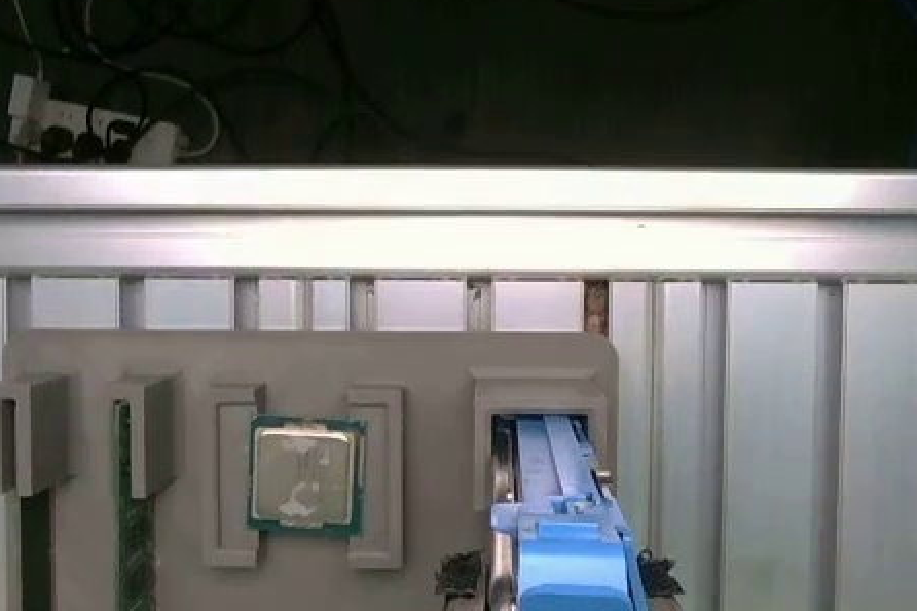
Question: Once the picture is given a quarter turn to the left, is the processor chip at 303,476 positioned higher or lower than the grey fixture?
Answer: lower

Question: From the camera's view, which of left or right makes the statement 'the grey fixture lies to the ___ of the processor chip at 303,476' untrue?
Answer: left

